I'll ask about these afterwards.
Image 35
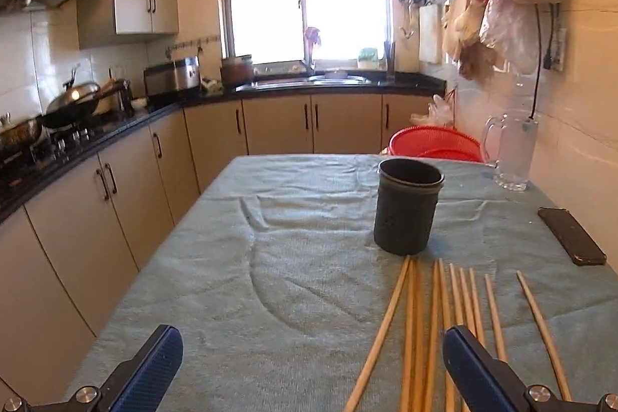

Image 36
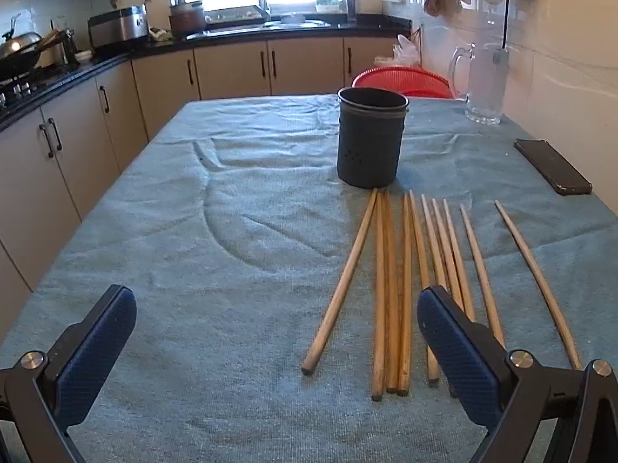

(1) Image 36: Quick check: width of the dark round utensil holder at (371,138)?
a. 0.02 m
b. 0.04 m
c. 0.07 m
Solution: c
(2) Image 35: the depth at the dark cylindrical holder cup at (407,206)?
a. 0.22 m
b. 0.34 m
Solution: b
